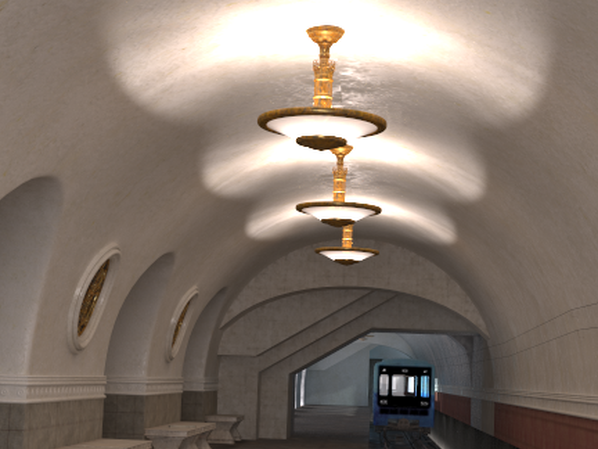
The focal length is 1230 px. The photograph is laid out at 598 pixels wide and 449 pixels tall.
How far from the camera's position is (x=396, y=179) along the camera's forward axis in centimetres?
1622

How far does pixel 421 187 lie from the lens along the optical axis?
1622 cm

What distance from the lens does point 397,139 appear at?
534 inches

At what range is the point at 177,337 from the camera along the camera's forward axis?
19.3 metres

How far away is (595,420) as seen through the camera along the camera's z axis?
13229 millimetres

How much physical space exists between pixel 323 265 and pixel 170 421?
18.2 feet

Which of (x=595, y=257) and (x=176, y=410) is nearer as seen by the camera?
(x=595, y=257)

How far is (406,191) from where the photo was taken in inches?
669

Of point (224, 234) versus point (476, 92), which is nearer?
point (476, 92)

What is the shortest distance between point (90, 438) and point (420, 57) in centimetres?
638

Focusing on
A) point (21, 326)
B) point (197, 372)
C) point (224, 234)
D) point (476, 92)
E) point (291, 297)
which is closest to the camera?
point (476, 92)

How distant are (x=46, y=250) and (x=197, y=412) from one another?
12.5 m

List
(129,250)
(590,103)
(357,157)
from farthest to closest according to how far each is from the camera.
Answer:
1. (357,157)
2. (129,250)
3. (590,103)

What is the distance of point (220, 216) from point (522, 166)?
5781mm

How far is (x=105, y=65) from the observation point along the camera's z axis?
8.90 metres

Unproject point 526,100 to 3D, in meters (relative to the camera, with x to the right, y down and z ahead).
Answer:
(1.81, -0.98, 9.75)

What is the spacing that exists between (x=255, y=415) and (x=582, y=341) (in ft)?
40.6

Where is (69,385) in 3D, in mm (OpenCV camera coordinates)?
(-2402, 1691, 12872)

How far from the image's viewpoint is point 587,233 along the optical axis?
11.5 meters

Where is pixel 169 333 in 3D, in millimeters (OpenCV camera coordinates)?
(-1935, 1625, 18358)

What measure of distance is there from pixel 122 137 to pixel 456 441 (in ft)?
89.0

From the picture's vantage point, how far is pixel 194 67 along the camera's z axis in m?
9.97

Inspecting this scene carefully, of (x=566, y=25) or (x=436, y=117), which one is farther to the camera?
(x=436, y=117)
